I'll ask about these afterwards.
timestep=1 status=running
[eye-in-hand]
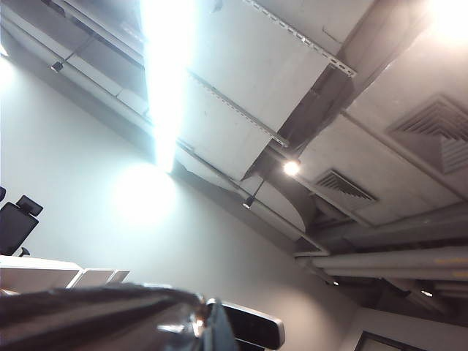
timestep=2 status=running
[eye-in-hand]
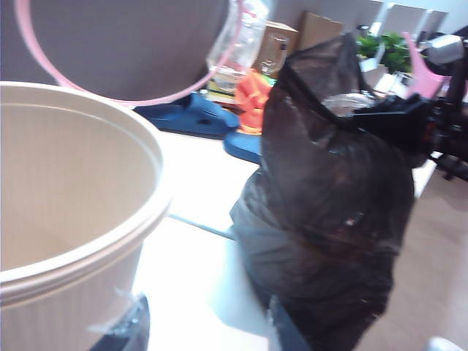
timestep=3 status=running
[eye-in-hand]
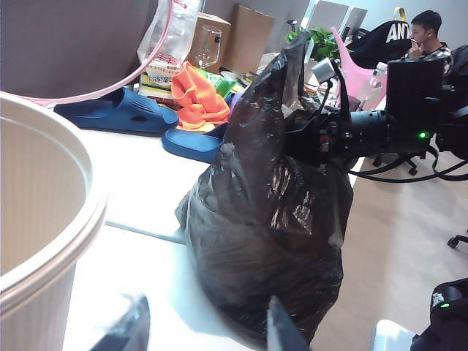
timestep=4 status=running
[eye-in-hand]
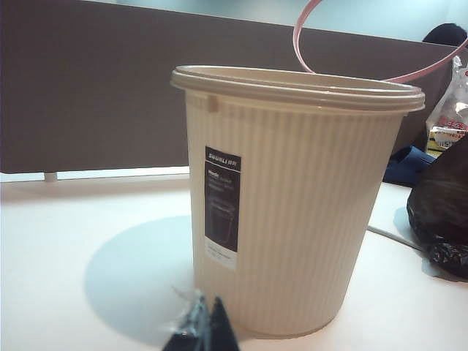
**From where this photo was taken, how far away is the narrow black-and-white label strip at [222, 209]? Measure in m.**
0.31 meters

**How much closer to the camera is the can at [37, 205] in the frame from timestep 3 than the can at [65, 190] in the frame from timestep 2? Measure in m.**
0.07 meters

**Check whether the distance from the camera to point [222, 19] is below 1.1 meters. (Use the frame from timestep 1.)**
no

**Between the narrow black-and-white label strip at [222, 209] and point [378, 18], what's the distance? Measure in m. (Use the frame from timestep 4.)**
2.30 meters

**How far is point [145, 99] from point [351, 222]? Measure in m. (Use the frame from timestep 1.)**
3.20 meters

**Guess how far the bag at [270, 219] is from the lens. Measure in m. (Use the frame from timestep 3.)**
0.36 meters

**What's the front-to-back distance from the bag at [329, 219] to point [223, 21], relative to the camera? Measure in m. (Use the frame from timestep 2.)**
0.60 meters

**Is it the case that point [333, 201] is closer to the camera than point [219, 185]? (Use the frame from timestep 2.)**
yes

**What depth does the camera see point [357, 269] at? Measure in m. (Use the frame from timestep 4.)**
0.48 meters

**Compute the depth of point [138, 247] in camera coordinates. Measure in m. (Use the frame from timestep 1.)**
4.50 meters

